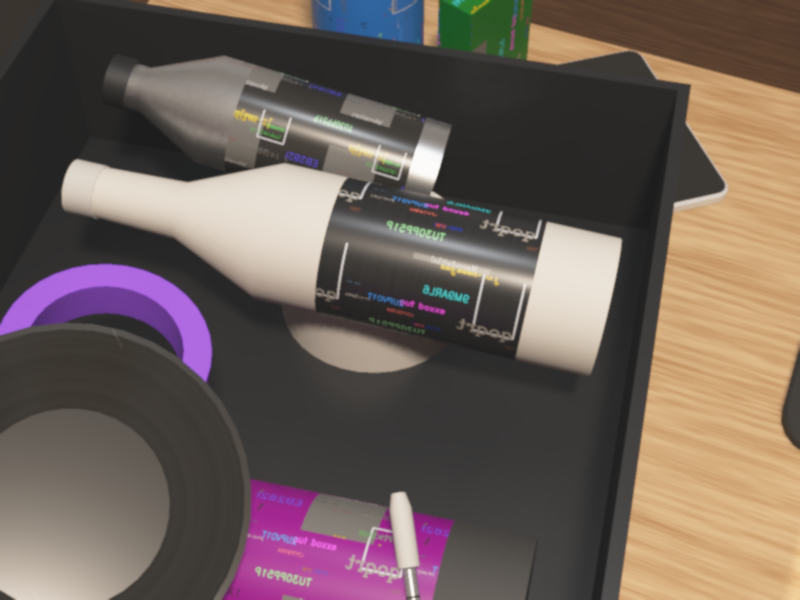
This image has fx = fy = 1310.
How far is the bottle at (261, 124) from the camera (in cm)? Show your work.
Real size: about 19.8 cm
Opposite edges: (105, 77), (435, 177)
Size in the image = sqrt((435 - 105)^2 + (177 - 77)^2) = 345 px
Depth = focal length * real size / size in the image = 1310 * 19.8 / 345 = 75.2 cm
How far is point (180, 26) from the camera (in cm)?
80.8
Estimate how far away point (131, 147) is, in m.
0.90
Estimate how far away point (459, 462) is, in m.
0.73
